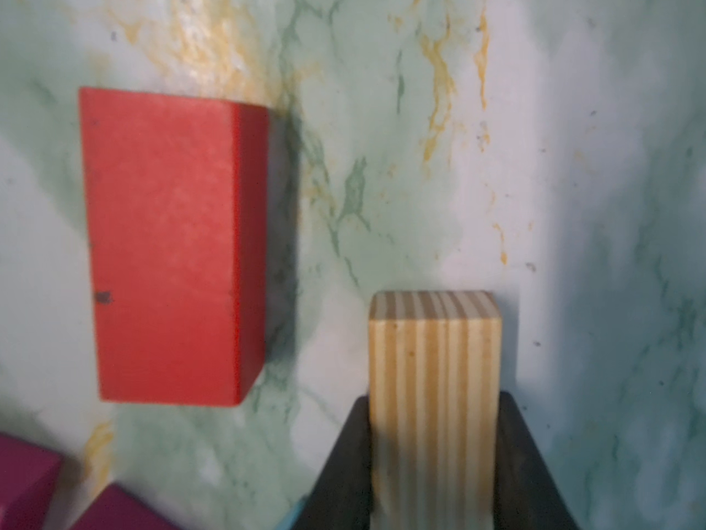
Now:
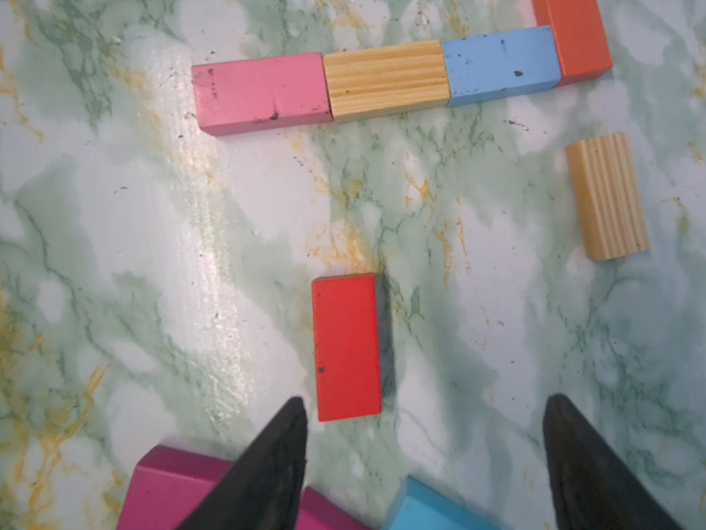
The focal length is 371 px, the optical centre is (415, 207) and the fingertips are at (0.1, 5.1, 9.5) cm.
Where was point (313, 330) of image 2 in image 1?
[90, 209]
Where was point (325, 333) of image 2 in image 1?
[120, 219]
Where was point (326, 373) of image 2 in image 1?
[115, 307]
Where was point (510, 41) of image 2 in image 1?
out of view
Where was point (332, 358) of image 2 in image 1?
[132, 280]
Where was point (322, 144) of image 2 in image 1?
out of view
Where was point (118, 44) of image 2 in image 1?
out of view
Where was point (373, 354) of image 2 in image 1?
[235, 289]
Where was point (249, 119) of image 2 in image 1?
out of view
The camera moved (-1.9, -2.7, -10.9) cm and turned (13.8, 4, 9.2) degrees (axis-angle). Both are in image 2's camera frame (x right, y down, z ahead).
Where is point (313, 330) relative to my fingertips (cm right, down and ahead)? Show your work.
Match in image 1: (90, 209)
Lens distortion: small
Without the rotation = (90, 209) rotated by (-13.8, -4, -9.2) degrees = (35, 365)
Disparity in x = 35 − 313 = -278 px
Pixels from centre = 35 − 415 = -380 px
Depth = (focal length × move right − pixels from centre × move ahead) / disparity = (371 × (-1.9) − (-380) × (-10.9)) / (-278) = (-704.9 − 4142) / (-278) = -4846.9 / (-278) = 17.4 cm
Right of the camera ≈ -4.8 cm
Down from the camera ≈ 5.4 cm
From the fingertips = (right, down, depth) − fingertips = (-4.8, 5.4, 17.4) − (0.1, 5.1, 9.5) = (-4.9, 0.3, 7.9) cm
If I closed now, would that point be between the fingertips? no
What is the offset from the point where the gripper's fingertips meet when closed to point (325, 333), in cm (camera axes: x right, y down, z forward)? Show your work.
Match in image 1: (120, 219)
Lens distortion: small
Without the rotation = (120, 219) rotated by (-13.8, -4, -9.2) degrees = (71, 371)
Disparity in x = 71 − 325 = -254 px
Pixels from centre = 71 − 415 = -344 px
Depth = (focal length × move right − pixels from centre × move ahead) / disparity = (371 × (-1.9) − (-344) × (-10.9)) / (-254) = (-704.9 − 3749.6) / (-254) = -4454.5 / (-254) = 17.5 cm
Right of the camera ≈ -4.3 cm
Down from the camera ≈ 5.6 cm
From the fingertips = (right, down, depth) − fingertips = (-4.3, 5.6, 17.5) − (0.1, 5.1, 9.5) = (-4.4, 0.5, 8.0) cm
If I closed now, would that point be between the fingertips? no
